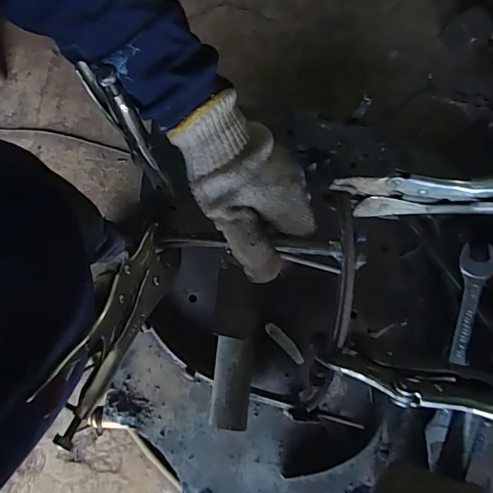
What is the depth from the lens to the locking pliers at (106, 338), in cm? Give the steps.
Edges: (177, 252), (59, 444)
Physical size across the line of sight ≈ 17.8 cm
Size in pixels = √((177 − 59)² + (444 − 252)²) = 225 px
Focal length ≈ 440 px
Distance = focal length × physical size ÷ size in pixels = 440 × 17.8 ÷ 225 = 34.8 cm
